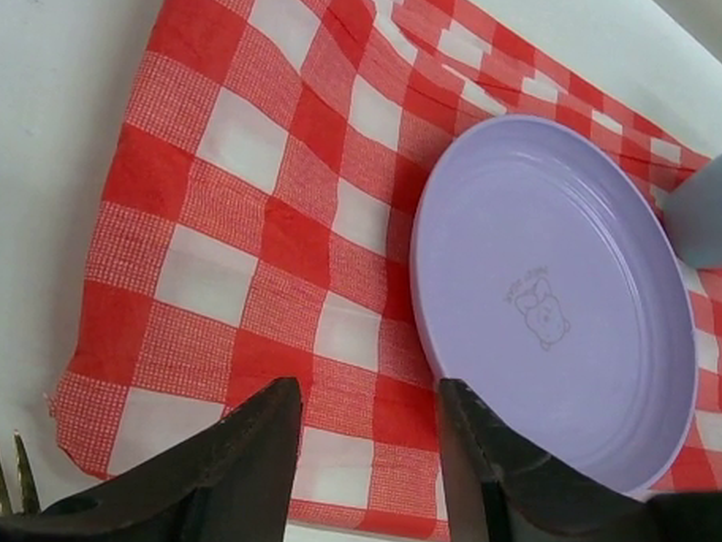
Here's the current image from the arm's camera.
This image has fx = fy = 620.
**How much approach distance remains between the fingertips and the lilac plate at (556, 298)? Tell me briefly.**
Roughly 13.9 cm ahead of the tips.

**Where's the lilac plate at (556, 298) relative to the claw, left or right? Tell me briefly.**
Hmm, right.

